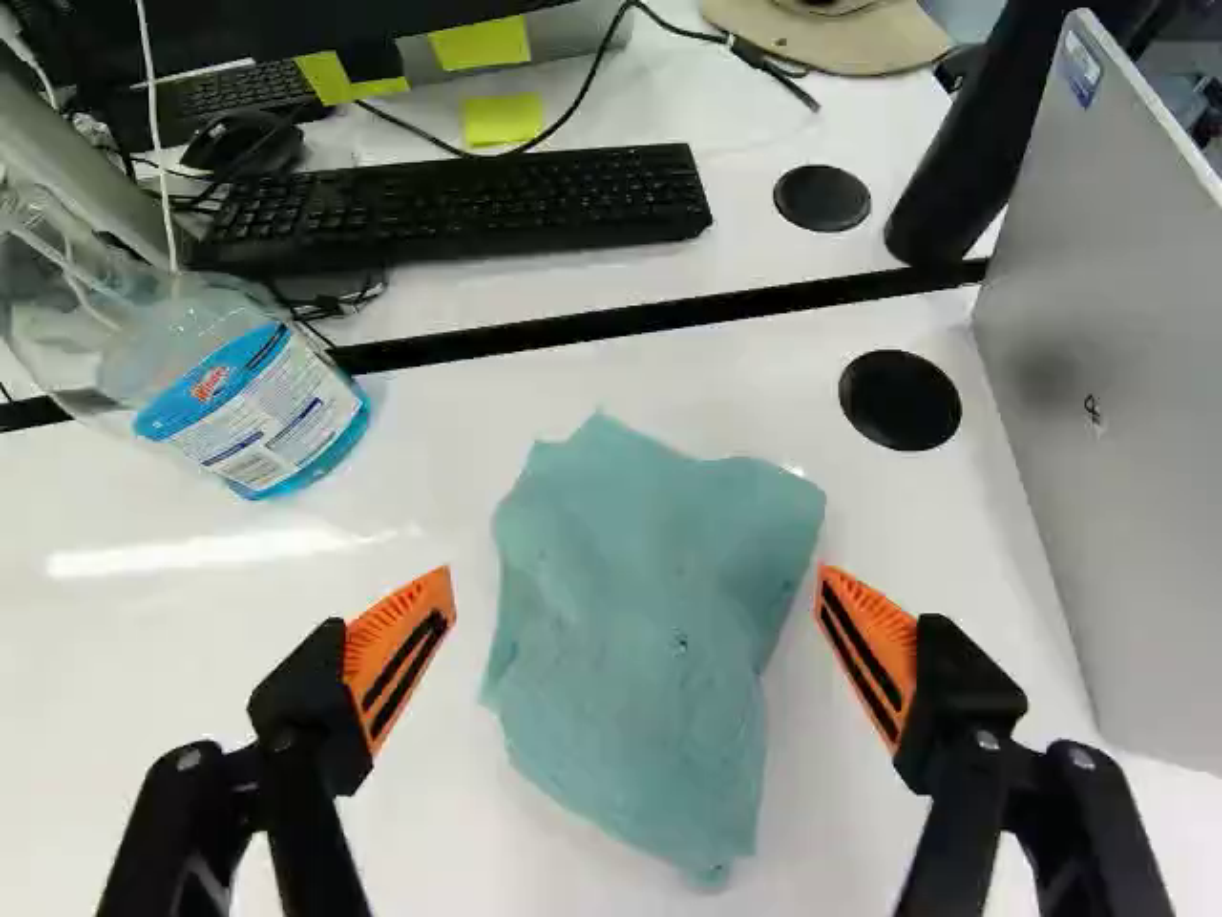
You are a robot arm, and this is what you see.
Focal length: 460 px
Between the round black disc and the image centre, which has the smaller pixel x-coordinate, the centre or the object?
A. the centre
B. the object
=> A
Compared with the spot now at the image centre, does the round black disc slip out of the picture later or earlier when the camera turns right?
A. earlier
B. later
=> B
